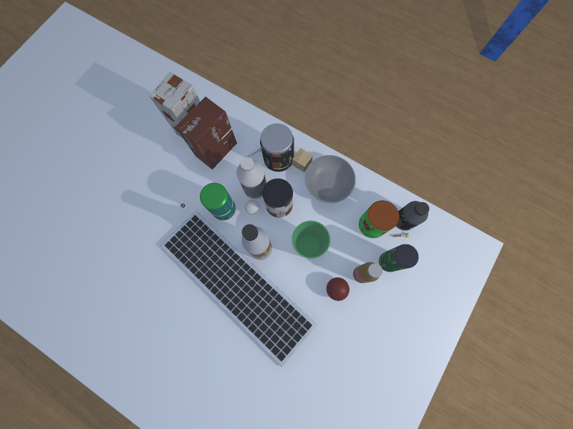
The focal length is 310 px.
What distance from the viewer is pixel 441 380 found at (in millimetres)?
1526

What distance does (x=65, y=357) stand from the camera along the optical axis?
2.518 feet

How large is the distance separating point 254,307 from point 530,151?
1919mm

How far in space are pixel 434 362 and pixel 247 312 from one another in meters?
0.466

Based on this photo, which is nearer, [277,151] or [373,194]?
[277,151]

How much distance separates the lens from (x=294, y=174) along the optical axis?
87.6 cm

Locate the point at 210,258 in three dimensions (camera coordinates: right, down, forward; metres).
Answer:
(-0.195, 0.113, 0.805)

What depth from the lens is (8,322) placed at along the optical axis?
79.0 centimetres

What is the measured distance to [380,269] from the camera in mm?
673

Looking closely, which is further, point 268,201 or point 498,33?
point 498,33

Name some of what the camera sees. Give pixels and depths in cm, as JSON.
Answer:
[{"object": "keyboard", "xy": [239, 288], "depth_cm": 78.5}, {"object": "block", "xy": [302, 159], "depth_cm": 84.3}, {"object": "cup", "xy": [311, 239], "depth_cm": 82.5}, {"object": "ball", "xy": [337, 289], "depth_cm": 74.2}]

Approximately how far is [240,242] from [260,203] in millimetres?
120

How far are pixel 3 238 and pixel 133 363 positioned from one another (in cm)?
50.0

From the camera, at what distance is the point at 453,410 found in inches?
58.80

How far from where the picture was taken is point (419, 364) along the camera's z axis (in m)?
0.751

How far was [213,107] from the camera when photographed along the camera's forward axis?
74.7cm

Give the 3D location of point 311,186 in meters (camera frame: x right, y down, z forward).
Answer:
(0.069, -0.077, 0.853)

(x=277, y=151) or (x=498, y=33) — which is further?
(x=498, y=33)
